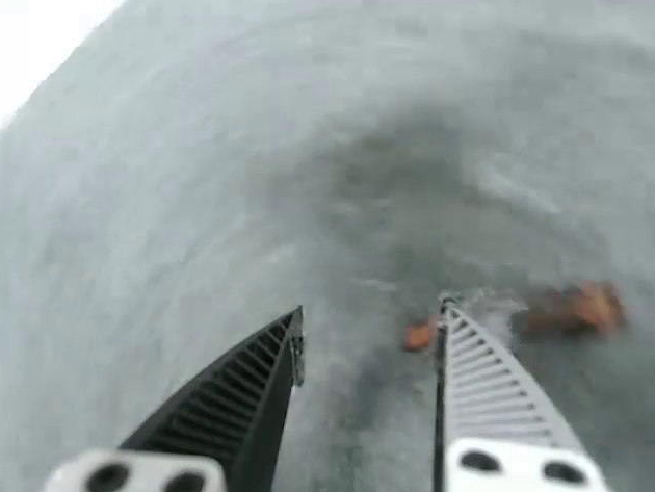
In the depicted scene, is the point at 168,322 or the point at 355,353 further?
the point at 168,322

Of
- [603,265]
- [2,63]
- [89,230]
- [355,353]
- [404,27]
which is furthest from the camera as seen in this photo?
[2,63]

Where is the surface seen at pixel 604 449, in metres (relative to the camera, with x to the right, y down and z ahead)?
(0.090, 0.066, 0.152)

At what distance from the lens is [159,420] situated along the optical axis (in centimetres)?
8.4

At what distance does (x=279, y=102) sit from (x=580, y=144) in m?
0.159

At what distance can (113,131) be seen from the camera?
341 mm

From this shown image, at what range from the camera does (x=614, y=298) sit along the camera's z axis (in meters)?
0.164

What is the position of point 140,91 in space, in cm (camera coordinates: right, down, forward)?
(-13.6, -11.3, 34.3)

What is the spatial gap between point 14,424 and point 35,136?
0.763 ft

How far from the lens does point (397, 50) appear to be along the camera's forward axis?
244mm

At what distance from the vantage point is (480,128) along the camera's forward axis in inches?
8.18

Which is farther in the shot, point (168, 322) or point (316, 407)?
point (168, 322)

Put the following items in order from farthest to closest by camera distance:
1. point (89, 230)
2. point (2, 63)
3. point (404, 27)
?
1. point (2, 63)
2. point (89, 230)
3. point (404, 27)

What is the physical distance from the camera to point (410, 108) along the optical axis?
0.228 meters

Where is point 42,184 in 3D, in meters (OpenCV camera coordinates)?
(-0.220, -0.047, 0.363)

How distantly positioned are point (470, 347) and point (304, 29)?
238 millimetres

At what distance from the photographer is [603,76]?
19.3 cm

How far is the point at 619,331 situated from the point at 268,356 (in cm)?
12.3

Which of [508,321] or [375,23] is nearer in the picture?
[508,321]

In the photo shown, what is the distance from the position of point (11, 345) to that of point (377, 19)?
311 mm

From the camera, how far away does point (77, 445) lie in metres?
0.256

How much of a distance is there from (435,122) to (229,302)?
0.133 metres

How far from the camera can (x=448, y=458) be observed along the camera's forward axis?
0.245ft
